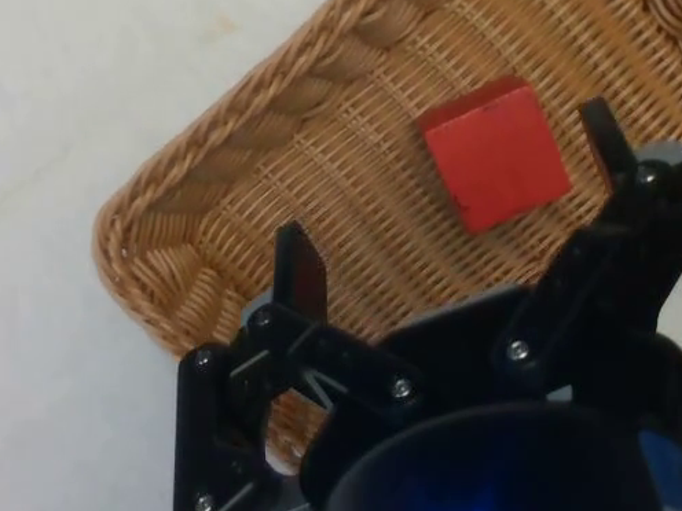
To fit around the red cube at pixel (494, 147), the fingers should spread 4.9 cm.
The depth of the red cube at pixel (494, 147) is 35.8 cm.
